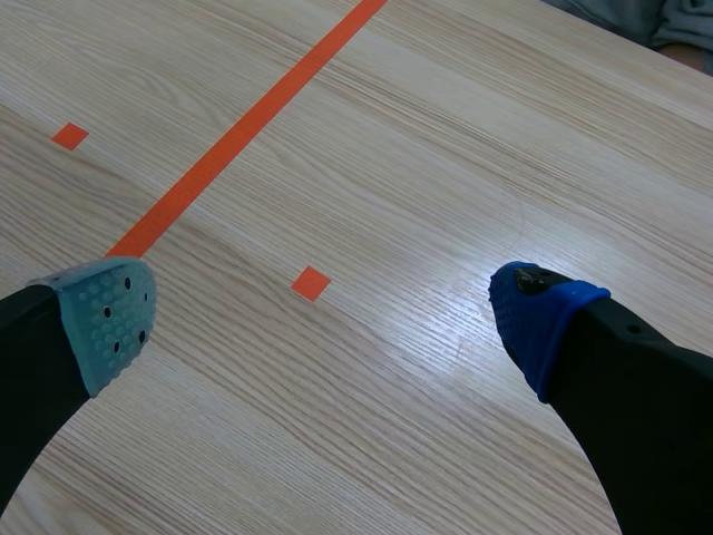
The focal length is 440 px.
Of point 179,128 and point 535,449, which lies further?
point 179,128

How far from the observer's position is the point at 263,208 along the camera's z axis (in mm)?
321

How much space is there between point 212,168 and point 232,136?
34mm

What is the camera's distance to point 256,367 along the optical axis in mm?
274

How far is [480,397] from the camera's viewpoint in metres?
0.28

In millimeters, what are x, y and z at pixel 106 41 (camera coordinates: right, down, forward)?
(-222, -193, 371)

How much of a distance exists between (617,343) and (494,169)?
12.08 inches

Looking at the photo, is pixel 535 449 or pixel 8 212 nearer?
pixel 535 449

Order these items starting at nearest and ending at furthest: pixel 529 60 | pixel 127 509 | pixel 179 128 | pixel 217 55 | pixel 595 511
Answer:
pixel 127 509 < pixel 595 511 < pixel 179 128 < pixel 217 55 < pixel 529 60

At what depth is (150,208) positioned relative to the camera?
1.017 ft

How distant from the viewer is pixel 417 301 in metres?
0.30

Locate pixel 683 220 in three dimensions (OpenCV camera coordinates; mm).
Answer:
(268, -38, 360)

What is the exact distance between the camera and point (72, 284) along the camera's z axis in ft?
0.27

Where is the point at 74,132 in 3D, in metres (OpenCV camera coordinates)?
(-0.221, -0.102, 0.329)

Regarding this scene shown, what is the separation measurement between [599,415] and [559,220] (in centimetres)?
29.6

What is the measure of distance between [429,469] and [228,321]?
6.11 inches

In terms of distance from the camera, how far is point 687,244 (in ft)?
1.15

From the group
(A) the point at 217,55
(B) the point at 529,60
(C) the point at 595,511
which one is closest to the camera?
(C) the point at 595,511

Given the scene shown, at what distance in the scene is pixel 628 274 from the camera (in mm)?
332

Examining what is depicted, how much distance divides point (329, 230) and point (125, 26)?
27.1cm

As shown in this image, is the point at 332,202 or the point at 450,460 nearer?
the point at 450,460

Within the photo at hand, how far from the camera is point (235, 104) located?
1.176 ft

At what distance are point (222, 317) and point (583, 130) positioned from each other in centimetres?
34.6
